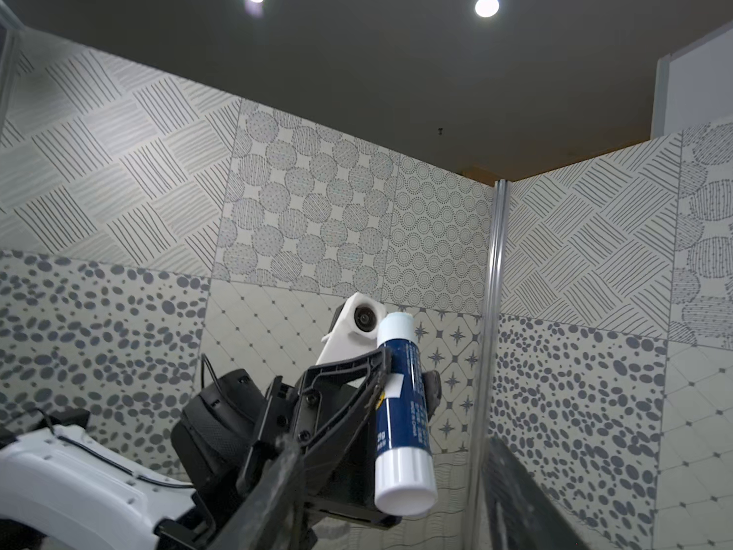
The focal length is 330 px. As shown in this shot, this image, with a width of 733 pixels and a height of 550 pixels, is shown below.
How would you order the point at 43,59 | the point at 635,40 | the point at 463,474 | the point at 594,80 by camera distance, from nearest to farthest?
1. the point at 43,59
2. the point at 463,474
3. the point at 635,40
4. the point at 594,80

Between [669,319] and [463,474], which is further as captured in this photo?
[463,474]

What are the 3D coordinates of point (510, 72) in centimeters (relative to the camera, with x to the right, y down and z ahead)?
(95.7, -124.6, 209.6)

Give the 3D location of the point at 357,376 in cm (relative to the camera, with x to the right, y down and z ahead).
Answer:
(-0.4, 5.4, 18.9)

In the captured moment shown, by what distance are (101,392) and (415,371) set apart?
64.9 centimetres

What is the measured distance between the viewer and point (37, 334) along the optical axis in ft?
1.863

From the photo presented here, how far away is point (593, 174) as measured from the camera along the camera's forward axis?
655mm

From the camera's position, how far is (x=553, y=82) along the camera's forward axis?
2.100 metres

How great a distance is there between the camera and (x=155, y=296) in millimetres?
619

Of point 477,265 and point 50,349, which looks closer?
point 50,349

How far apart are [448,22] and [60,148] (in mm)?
1964

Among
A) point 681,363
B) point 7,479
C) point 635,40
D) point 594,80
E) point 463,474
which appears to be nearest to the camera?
point 7,479

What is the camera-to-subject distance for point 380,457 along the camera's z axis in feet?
0.460

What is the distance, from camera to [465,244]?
0.858 metres

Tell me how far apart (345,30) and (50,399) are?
2.187m

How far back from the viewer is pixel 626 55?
1.801 m

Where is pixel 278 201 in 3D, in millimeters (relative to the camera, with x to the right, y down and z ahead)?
(-176, -141, 685)

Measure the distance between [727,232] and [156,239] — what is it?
92.2 centimetres

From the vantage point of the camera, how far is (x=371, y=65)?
89.00 inches

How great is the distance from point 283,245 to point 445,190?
16.56 inches

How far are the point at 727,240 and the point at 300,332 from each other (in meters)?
0.734

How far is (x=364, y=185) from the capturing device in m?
0.746

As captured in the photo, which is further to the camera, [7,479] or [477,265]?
[477,265]
